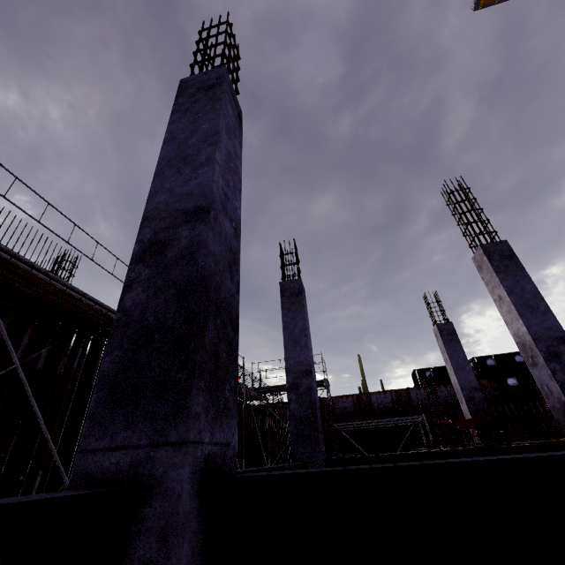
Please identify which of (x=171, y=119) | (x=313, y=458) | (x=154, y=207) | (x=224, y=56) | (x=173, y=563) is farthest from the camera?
(x=313, y=458)

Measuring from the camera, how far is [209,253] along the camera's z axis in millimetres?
1930

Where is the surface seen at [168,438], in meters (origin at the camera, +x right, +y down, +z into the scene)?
(-0.54, 0.73, 1.33)

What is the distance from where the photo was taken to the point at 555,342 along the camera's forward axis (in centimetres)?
544

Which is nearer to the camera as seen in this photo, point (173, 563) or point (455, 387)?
point (173, 563)

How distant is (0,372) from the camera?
18.2 feet

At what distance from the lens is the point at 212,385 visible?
162 cm

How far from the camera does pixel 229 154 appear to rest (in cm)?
289

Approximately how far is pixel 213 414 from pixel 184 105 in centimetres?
317

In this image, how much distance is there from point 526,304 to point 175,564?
736 centimetres

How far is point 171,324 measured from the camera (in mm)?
1660

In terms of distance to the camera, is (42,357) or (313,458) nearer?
(313,458)

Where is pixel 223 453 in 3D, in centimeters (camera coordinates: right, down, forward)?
(-33, 97, 161)

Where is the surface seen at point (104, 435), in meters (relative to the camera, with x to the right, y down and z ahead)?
(-0.89, 0.77, 1.41)

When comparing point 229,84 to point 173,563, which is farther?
point 229,84

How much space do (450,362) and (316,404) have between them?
6829mm

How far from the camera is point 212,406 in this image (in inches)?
62.2

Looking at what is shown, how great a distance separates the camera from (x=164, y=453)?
130cm

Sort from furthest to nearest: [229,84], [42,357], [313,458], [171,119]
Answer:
[42,357] > [313,458] > [229,84] > [171,119]

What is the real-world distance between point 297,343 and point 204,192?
16.5 ft

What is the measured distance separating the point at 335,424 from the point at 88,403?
9.81 metres

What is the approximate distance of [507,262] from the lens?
6.45 m

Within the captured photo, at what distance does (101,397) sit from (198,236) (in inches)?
44.3
